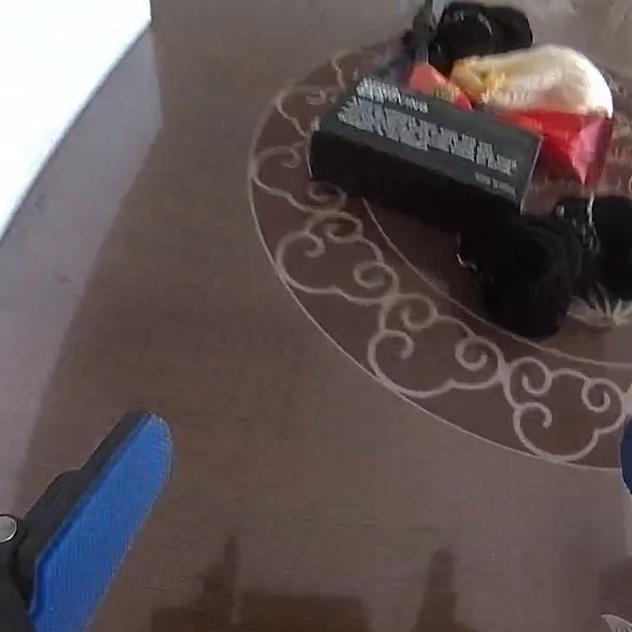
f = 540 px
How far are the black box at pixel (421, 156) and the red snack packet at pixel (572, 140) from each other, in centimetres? about 9.6 centimetres
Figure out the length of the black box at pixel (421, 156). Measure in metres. about 0.103 metres
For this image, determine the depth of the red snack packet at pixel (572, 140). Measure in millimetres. about 283 millimetres
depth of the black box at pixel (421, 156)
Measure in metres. about 0.247 metres
